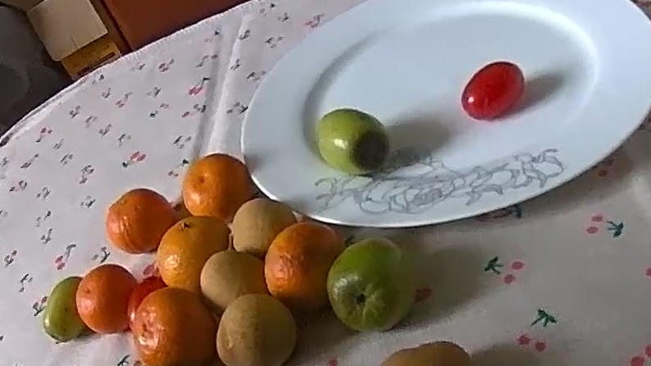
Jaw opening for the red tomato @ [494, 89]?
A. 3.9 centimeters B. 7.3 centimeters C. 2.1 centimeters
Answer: C
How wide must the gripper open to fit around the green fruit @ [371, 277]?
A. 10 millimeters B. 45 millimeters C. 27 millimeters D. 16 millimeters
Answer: C
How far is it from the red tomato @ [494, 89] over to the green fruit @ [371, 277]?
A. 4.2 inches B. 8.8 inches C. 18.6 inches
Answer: A
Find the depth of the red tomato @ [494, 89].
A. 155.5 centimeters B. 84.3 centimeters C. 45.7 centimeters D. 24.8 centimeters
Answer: D
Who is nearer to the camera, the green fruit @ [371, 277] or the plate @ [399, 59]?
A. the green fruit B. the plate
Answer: A
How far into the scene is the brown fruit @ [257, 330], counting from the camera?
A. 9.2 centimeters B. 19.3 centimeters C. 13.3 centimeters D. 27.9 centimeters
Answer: B
